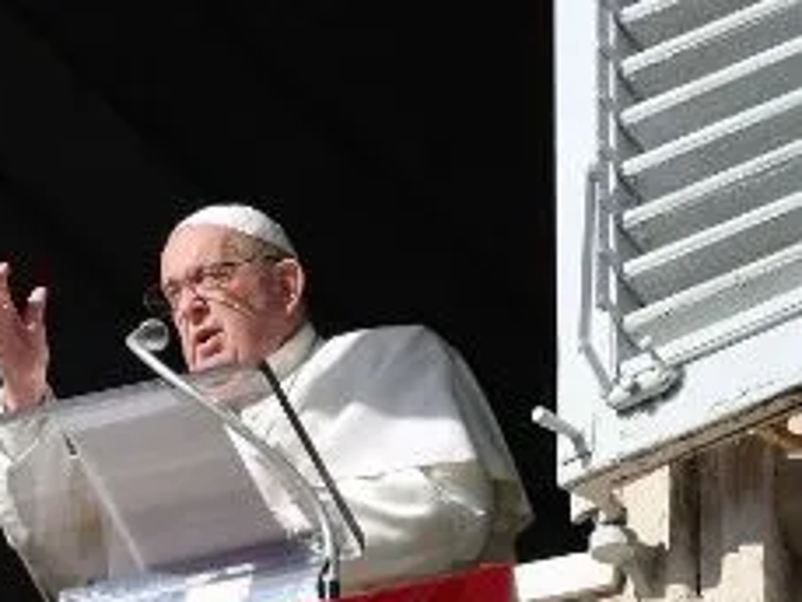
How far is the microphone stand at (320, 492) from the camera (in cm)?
1826.6
